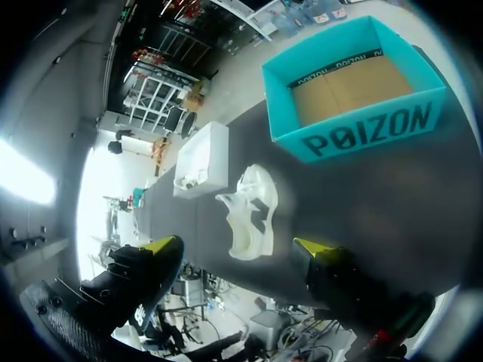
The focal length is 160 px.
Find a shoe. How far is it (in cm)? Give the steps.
Pixel: (252, 205)
Edges: (241, 176), (261, 254)
Span in the image = sqrt((261 - 241)^2 + (254 - 176)^2) = 81 px
True span ≈ 23.6 cm
Distance = focal length * true span / span in the image = 160 * 23.6 / 81 = 46.6 cm
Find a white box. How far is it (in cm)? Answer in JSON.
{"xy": [212, 148], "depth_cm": 62.8}
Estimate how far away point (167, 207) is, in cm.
122.5
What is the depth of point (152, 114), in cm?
413.7
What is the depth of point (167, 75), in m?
2.439
